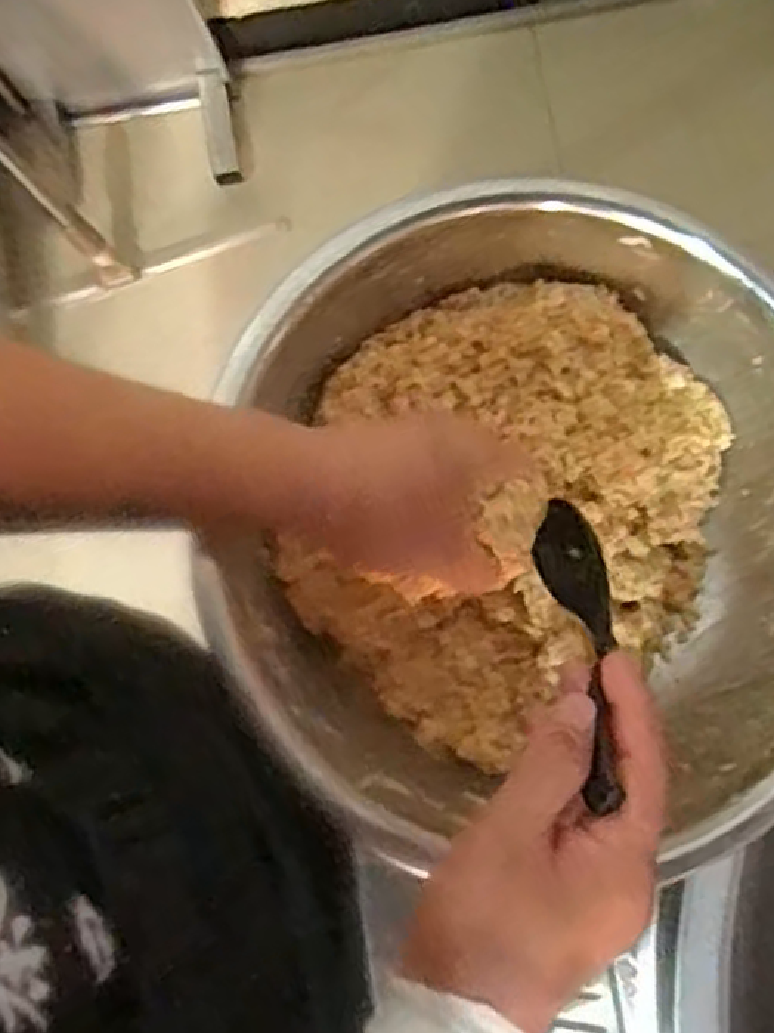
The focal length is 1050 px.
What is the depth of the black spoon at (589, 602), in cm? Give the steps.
Opposite edges: (556, 498), (620, 808)
Actual span across the view ≈ 13.4 cm
Span in the image = √((620 - 556)² + (808 - 498)²) = 317 px
Depth = focal length · actual span / span in the image = 1050 · 13.4 / 317 = 44.4 cm
